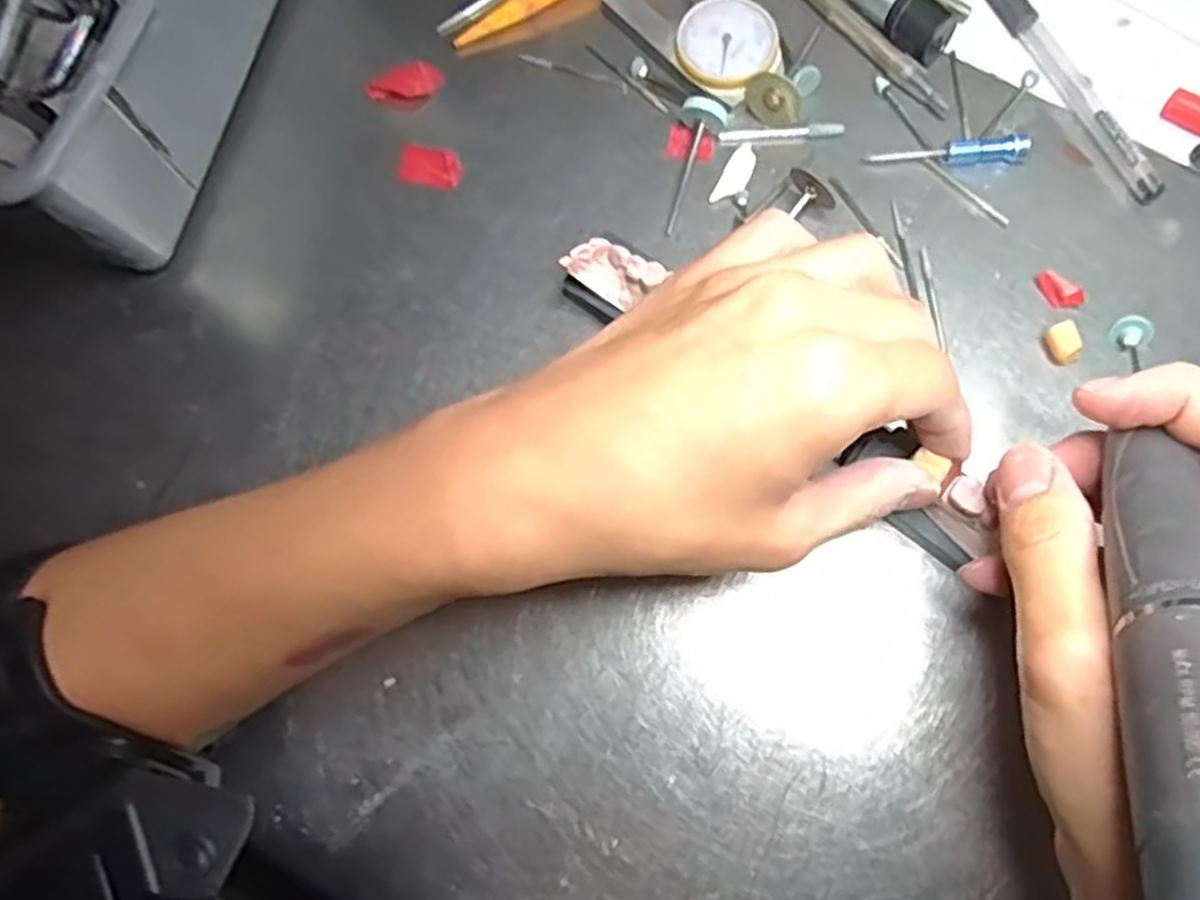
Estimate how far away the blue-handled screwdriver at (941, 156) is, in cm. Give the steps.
Edge pixels: (865, 157), (1031, 147)
True size across the view ≈ 6.1 cm
Size in the image = sqrt((1031 - 865)^2 + (157 - 147)^2) = 166 px
Focal length ≈ 830 px
Distance from the camera = focal length * true size / size in the image = 830 * 6.1 / 166 = 30.5 cm
